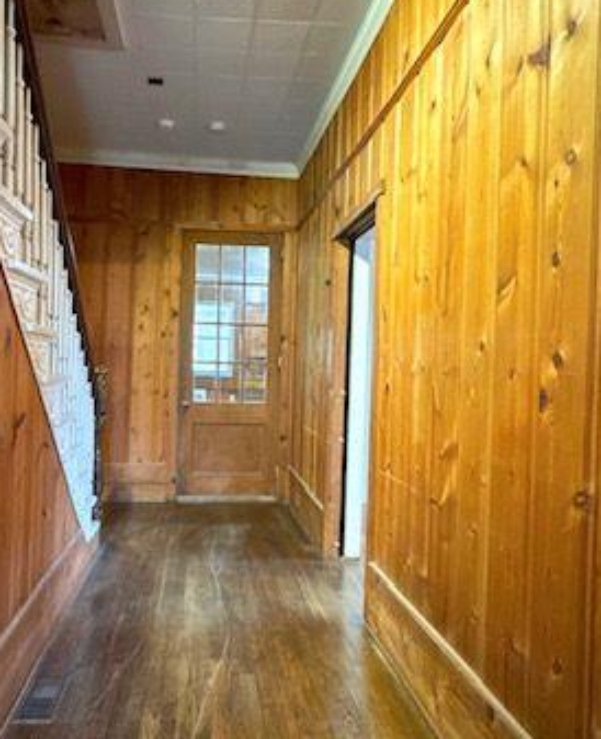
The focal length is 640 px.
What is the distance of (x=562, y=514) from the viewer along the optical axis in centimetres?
143

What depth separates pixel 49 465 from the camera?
99.4 inches

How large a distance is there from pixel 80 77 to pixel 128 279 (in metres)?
1.87

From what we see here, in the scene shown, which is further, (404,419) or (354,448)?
(354,448)

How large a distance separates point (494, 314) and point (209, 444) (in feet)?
13.9

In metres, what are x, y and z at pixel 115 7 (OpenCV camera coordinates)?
(-0.93, -1.77, 3.25)

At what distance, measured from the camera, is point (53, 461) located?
8.52 ft

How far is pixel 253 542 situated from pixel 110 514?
1.39 meters

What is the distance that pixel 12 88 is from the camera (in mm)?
2069

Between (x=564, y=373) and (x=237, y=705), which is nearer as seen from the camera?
(x=564, y=373)

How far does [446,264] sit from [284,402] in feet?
12.1

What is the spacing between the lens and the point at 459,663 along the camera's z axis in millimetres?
1853

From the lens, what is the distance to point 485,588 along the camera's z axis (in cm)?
176

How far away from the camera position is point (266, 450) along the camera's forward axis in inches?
230

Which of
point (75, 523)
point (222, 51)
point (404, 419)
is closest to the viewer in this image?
point (404, 419)

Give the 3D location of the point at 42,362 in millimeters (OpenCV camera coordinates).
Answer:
(-970, -17, 2314)

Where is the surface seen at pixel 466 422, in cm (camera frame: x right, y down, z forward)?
(50, 17, 199)

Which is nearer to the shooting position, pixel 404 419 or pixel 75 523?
pixel 404 419

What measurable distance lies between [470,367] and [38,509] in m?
1.67

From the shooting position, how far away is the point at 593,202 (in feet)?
4.60

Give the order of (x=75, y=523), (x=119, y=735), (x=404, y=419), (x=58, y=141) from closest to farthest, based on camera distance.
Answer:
(x=119, y=735), (x=404, y=419), (x=75, y=523), (x=58, y=141)

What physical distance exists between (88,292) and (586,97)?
4749mm

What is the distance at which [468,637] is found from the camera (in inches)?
72.2
